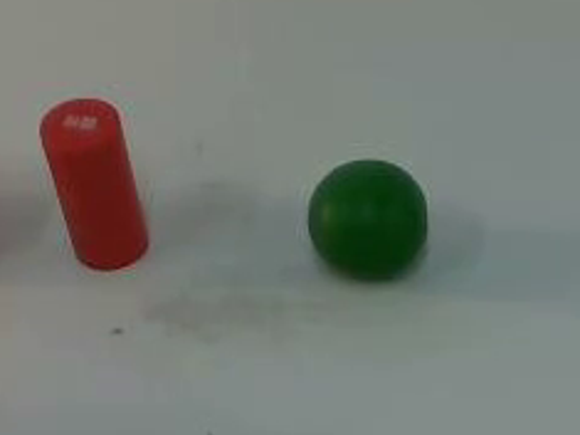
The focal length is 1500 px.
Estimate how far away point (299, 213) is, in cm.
59.3
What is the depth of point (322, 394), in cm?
52.9
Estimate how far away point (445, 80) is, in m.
0.644
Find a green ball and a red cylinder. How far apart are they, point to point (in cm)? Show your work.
Green ball: at (366, 211), depth ≈ 54.0 cm
Red cylinder: at (80, 132), depth ≈ 53.3 cm
Gap across the image ≈ 10.4 cm
Depth gap = 54.0 - 53.3 = 0.7 cm
Total distance = √(gap across the image² + depth gap²) = √(10.4² + 0.7²) = 10.4 cm
